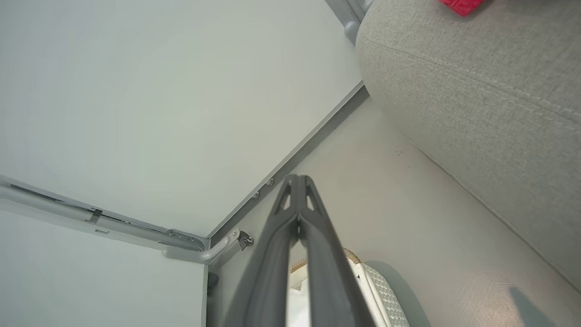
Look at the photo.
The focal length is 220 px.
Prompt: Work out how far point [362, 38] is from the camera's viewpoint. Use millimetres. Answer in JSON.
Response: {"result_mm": 352}

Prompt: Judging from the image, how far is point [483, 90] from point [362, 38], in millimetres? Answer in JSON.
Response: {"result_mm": 226}

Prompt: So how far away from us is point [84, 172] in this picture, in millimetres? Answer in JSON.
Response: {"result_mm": 671}

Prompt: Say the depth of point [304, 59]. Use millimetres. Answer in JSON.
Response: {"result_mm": 625}

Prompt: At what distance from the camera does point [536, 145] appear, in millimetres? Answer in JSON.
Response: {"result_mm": 150}

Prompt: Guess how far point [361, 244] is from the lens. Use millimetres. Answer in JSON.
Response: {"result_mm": 538}

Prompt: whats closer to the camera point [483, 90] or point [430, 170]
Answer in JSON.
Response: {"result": "point [483, 90]"}

